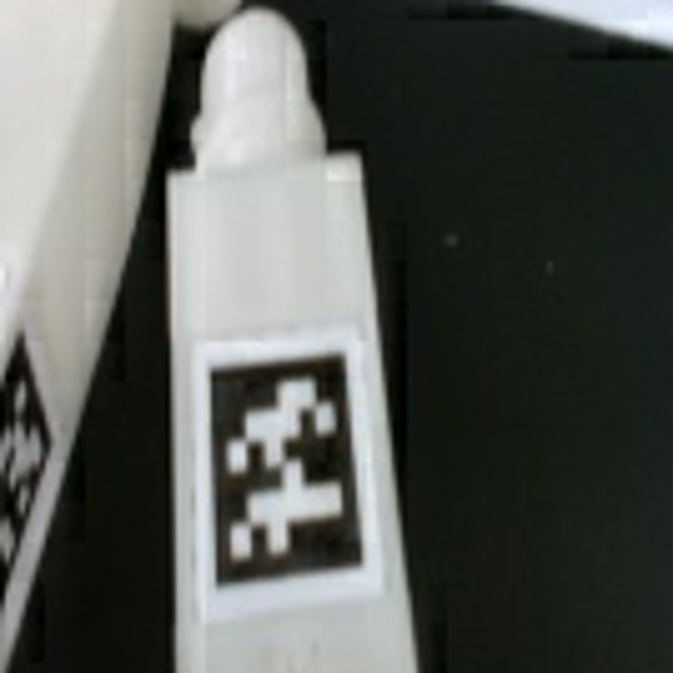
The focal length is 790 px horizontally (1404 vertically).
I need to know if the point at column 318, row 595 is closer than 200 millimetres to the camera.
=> Yes
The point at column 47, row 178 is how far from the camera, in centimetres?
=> 12.3 centimetres
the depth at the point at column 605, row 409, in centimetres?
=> 15.1 centimetres
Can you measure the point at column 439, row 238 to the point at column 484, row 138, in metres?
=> 0.019 metres
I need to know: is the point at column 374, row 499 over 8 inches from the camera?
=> No
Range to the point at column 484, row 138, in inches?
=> 6.8 inches
